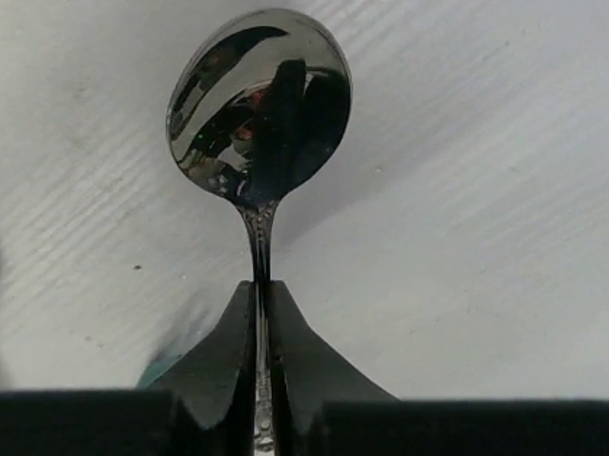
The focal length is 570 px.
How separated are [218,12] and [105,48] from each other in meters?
0.027

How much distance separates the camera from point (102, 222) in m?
0.152

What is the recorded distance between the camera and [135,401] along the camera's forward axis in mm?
34

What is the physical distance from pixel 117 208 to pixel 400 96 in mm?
79

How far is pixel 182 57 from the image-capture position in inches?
5.12

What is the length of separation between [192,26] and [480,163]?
83mm

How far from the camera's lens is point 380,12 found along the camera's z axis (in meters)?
0.130

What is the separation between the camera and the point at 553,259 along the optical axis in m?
0.179

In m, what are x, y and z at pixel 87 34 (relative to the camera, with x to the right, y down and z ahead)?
(-0.049, -0.044, 0.124)

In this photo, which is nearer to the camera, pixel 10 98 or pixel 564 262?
pixel 10 98

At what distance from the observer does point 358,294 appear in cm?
17.7

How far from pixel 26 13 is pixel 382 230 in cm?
10.6

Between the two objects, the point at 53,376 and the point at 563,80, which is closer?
the point at 563,80

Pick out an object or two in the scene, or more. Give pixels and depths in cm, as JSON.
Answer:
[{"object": "shiny silver spoon", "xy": [259, 105], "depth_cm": 12.7}]

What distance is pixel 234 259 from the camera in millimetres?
164

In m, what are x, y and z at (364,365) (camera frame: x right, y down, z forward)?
(0.020, 0.046, 0.195)

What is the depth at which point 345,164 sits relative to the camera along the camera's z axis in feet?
0.496

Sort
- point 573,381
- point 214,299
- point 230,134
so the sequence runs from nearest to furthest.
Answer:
point 230,134
point 214,299
point 573,381
